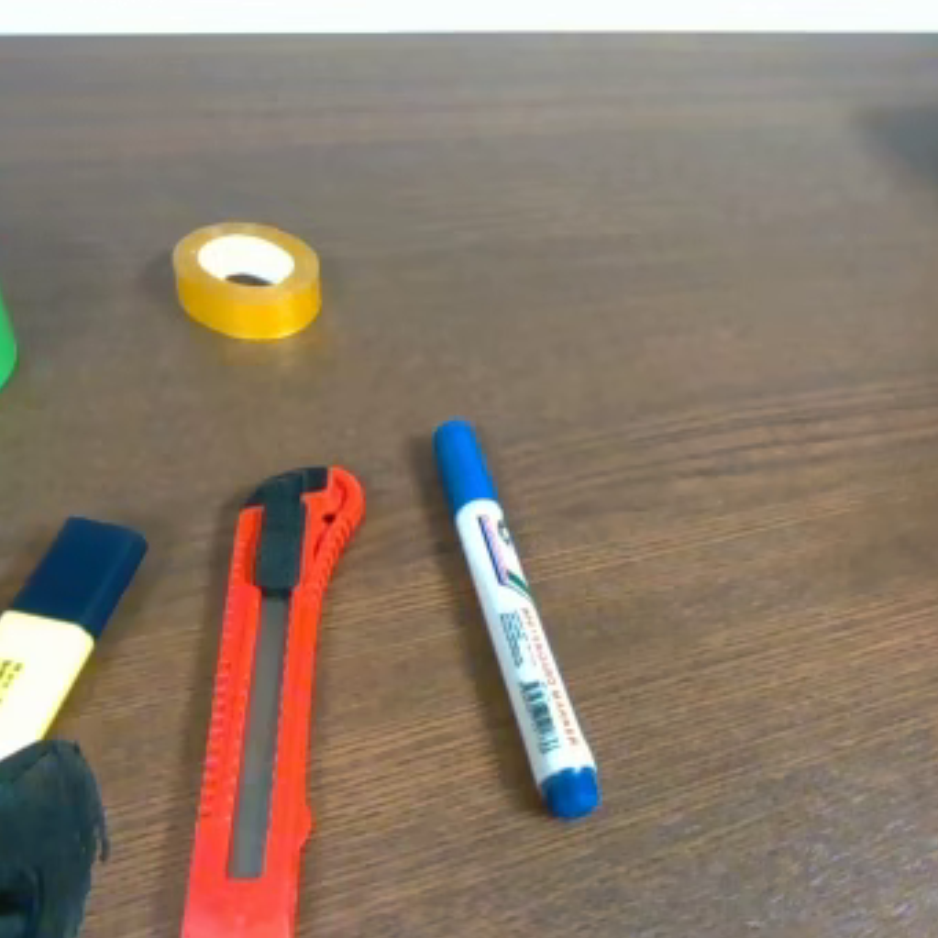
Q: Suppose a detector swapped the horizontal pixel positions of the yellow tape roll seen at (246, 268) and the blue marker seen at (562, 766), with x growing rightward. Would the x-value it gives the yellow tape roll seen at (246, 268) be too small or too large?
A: too large
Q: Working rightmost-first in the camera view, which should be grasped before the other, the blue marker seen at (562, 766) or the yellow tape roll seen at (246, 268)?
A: the blue marker
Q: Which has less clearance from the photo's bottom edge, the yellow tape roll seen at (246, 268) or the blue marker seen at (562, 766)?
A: the blue marker
